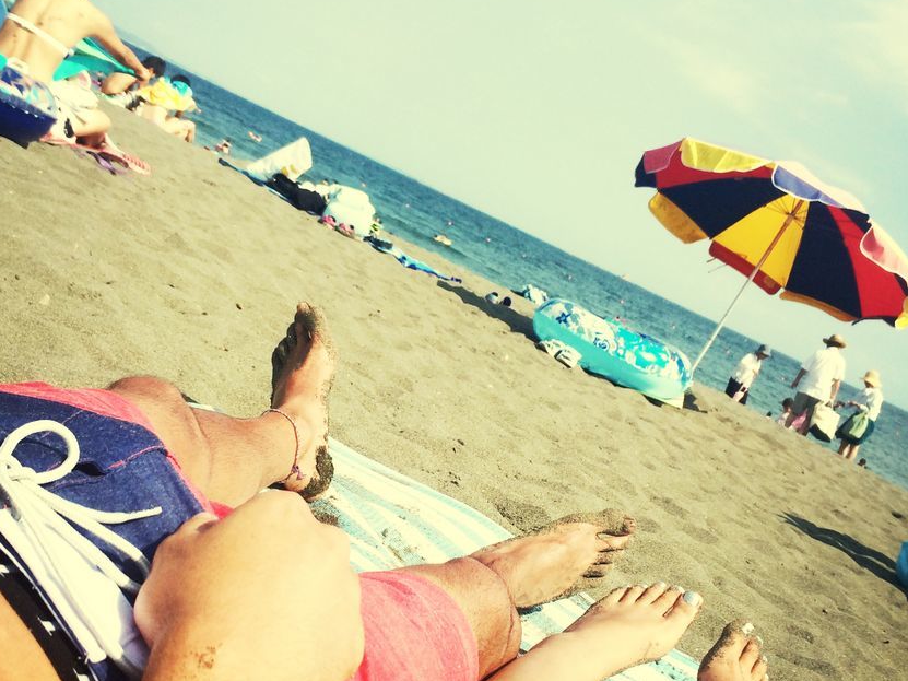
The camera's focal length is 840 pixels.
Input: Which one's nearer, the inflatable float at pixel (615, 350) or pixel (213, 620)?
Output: pixel (213, 620)
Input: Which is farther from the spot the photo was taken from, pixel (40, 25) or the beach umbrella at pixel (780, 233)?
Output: beach umbrella at pixel (780, 233)
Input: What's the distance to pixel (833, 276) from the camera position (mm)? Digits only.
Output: 4736
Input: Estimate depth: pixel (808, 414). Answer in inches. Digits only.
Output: 254.8
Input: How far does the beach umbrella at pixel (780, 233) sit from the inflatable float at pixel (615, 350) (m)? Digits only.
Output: 1.480
